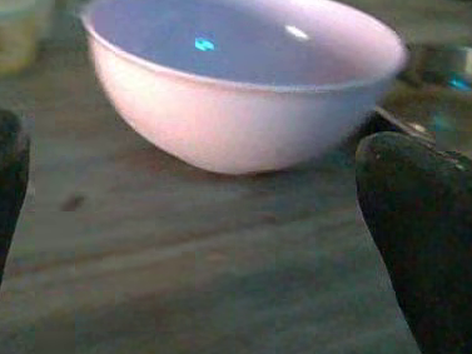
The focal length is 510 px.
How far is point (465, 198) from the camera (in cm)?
7.1
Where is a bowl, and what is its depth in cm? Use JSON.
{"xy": [182, 83], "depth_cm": 17.6}
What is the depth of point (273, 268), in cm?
17.3
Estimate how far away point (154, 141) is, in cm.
21.6
